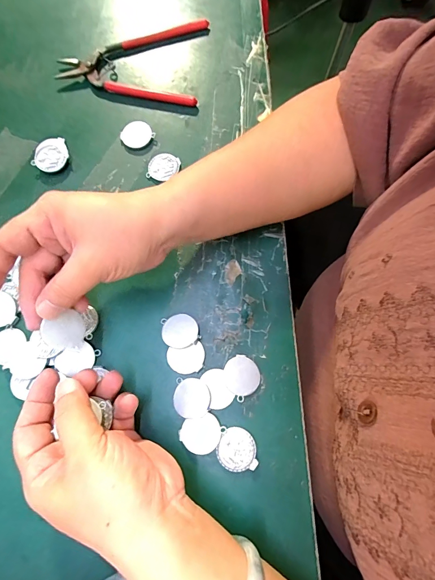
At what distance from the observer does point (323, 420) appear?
275 mm

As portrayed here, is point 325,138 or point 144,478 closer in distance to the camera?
point 144,478

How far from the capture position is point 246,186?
0.235m

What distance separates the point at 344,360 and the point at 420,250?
80 millimetres

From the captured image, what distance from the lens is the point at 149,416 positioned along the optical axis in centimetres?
25.1

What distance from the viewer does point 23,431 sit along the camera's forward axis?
202mm

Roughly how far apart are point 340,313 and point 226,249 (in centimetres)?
10.9

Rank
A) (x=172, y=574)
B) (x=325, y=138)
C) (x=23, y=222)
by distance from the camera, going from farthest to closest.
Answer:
(x=325, y=138)
(x=23, y=222)
(x=172, y=574)

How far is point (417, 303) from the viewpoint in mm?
176

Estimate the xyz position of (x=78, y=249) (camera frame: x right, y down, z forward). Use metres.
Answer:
(-0.086, -0.025, 0.202)

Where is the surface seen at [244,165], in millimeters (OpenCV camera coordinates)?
(20, -90, 236)

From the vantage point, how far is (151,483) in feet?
0.592

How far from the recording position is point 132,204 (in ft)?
0.695

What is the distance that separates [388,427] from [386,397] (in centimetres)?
1.6

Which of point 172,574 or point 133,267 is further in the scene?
point 133,267

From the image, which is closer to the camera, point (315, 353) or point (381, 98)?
point (381, 98)

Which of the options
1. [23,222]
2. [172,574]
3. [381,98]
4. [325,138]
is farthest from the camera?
[325,138]

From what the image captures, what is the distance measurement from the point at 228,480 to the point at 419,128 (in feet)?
0.898

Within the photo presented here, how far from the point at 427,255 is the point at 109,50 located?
0.375 metres

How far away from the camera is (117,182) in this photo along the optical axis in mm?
312

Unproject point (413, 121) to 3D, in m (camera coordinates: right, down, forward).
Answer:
(0.131, -0.112, 0.216)

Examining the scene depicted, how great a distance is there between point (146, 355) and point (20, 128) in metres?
0.270

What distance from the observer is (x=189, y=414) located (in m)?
0.247
